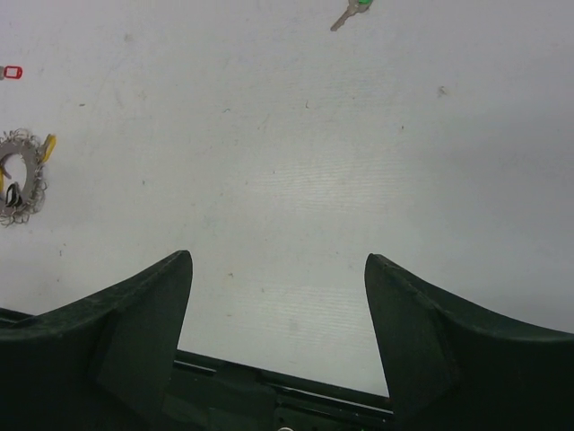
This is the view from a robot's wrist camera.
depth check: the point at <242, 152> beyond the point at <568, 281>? Yes.
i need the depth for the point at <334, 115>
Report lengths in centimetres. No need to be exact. Approx. 40 centimeters.
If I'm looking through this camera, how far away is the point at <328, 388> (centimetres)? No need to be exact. Approx. 39 centimeters.
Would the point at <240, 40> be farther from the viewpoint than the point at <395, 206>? Yes.
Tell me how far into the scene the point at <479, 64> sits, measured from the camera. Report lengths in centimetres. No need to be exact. Approx. 34 centimeters.
